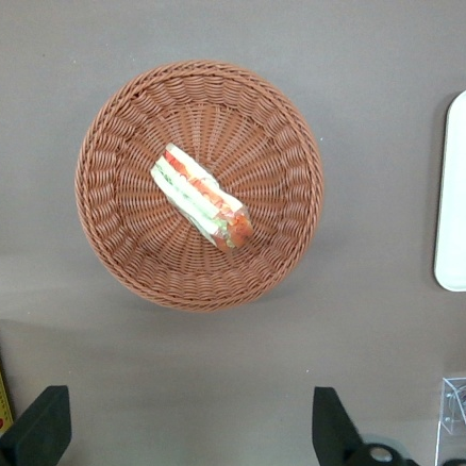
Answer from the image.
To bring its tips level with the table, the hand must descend 40.3 cm.
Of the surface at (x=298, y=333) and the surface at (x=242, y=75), the surface at (x=298, y=333) is lower.
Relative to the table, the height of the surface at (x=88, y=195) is 5.5 cm.
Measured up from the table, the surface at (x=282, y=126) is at 3.7 cm.
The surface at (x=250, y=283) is 4.6 cm above the table.
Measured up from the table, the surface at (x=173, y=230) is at 2.0 cm.
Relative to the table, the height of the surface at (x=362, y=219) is 0.0 cm.
